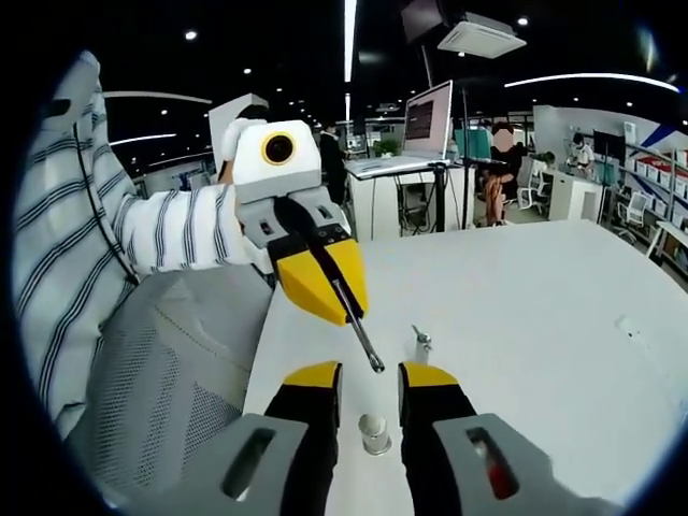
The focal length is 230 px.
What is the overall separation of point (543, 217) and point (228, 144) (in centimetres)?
364.8

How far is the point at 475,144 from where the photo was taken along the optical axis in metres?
1.401

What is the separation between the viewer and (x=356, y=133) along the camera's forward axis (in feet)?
14.460

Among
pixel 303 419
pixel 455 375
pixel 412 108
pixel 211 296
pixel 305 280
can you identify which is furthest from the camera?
pixel 412 108

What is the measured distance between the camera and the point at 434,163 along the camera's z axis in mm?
522

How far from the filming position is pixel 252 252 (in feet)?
0.465

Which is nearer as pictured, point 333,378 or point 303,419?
point 303,419

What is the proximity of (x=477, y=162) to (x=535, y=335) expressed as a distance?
1655 mm

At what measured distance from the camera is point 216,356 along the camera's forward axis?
256 mm

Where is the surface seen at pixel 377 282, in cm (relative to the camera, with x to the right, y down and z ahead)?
(3.3, 3.2, 39.7)

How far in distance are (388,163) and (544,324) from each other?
22.17 inches

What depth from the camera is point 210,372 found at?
0.231 metres

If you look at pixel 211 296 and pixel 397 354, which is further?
pixel 211 296

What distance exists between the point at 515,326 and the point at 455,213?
1.870 m

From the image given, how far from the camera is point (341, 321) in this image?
10.9 centimetres

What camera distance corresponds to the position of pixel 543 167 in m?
2.277

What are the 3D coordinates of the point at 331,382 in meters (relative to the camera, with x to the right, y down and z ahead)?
(-0.012, 0.051, 0.088)
